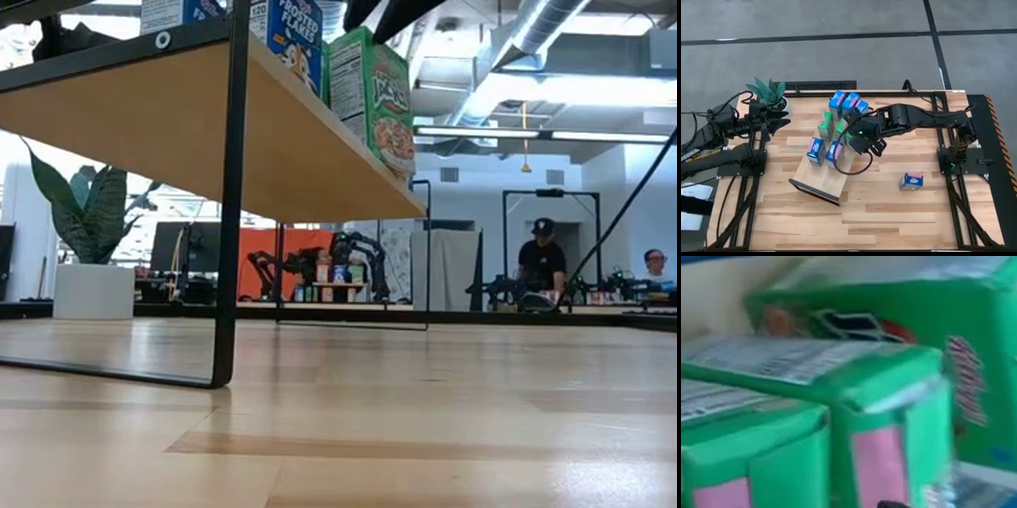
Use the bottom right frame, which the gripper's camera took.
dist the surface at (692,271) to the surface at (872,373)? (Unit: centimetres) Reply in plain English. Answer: The distance from the surface at (692,271) to the surface at (872,373) is 11.7 cm.
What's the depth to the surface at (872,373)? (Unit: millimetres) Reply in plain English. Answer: The camera sees the surface at (872,373) at a depth of 143 mm.
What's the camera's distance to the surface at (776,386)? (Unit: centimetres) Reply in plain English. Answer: Measured from the camera, the surface at (776,386) is 14.6 cm away.
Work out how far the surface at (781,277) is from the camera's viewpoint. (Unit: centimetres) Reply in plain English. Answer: The distance between the lens and the surface at (781,277) is 26.0 cm.
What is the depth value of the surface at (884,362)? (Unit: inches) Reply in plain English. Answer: The camera is separated from the surface at (884,362) by 6.0 in.
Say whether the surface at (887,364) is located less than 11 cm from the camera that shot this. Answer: No.
